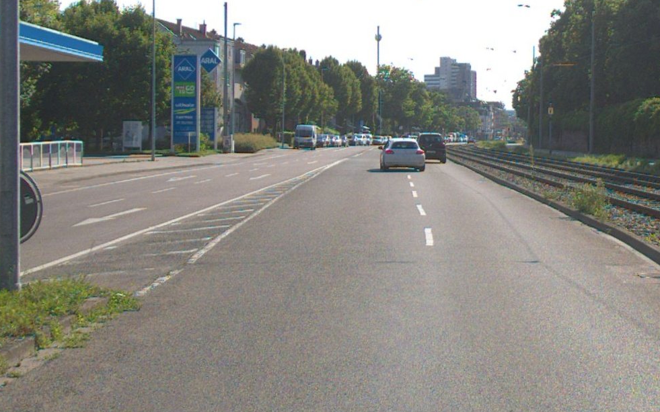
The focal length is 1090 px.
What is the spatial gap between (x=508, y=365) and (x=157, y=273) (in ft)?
19.7

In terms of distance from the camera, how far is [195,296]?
10.5 m

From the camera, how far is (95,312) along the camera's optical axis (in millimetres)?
9270

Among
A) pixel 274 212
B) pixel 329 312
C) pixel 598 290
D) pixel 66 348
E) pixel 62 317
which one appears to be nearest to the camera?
pixel 66 348

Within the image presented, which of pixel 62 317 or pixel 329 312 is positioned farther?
pixel 329 312

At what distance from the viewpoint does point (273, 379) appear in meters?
6.99

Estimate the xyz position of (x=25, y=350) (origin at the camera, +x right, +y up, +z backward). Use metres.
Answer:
(-2.03, -0.92, -7.70)

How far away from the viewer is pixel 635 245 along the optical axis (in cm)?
1522

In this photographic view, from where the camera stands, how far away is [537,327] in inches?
346

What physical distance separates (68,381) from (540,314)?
4177 millimetres

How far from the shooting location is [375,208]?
22.5 m

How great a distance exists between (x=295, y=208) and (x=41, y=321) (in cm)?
1403

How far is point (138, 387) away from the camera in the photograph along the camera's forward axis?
22.5 ft

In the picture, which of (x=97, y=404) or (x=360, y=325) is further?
(x=360, y=325)

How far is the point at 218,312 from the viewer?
31.4 feet

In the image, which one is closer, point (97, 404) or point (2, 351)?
point (97, 404)

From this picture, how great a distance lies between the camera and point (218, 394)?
22.0 feet

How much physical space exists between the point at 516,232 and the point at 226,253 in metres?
5.30

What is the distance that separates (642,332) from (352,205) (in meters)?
15.2

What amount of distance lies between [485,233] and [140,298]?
7911 millimetres

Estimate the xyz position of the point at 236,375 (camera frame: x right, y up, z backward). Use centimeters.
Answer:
(-58, -102, -711)

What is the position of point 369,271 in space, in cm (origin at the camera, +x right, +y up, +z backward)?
(45, -71, -1236)

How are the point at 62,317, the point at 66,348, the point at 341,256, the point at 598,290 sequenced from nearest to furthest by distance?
the point at 66,348
the point at 62,317
the point at 598,290
the point at 341,256
